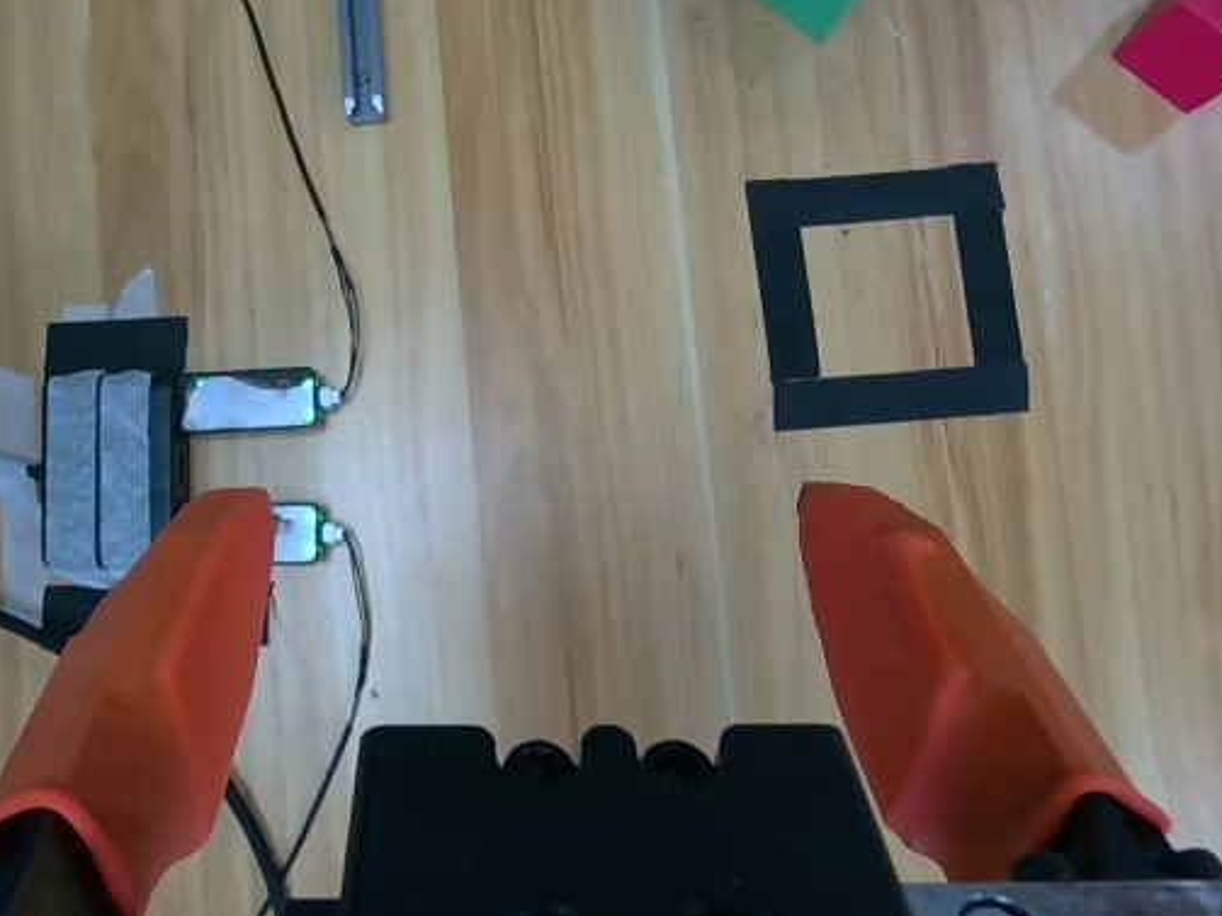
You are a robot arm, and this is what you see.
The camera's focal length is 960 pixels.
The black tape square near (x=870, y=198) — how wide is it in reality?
101 mm

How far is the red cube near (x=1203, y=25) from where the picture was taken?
349 mm

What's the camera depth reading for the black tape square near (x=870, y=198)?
383 mm

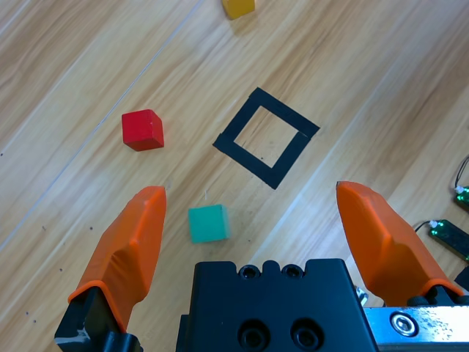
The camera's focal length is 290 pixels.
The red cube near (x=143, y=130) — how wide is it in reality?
52 mm

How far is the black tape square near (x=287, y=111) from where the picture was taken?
387 mm

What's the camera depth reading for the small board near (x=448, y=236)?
325 mm

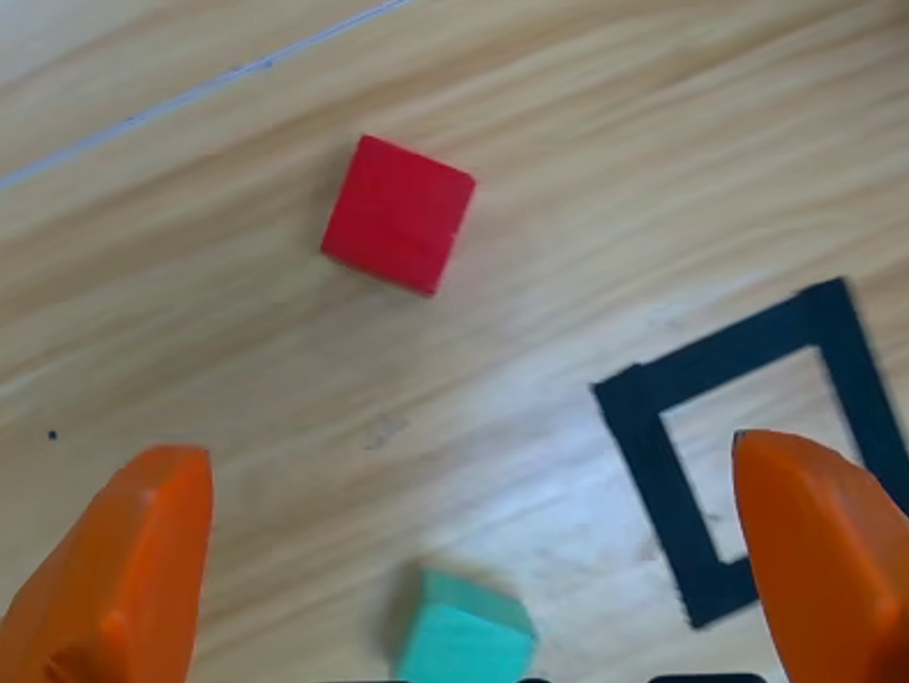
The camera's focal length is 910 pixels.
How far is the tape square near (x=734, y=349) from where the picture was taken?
335 mm

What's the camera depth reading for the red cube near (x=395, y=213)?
288 mm

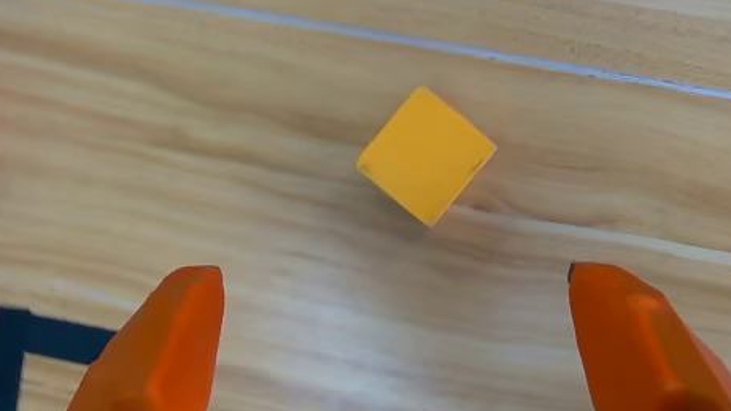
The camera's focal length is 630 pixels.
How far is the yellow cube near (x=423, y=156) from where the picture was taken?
236 mm

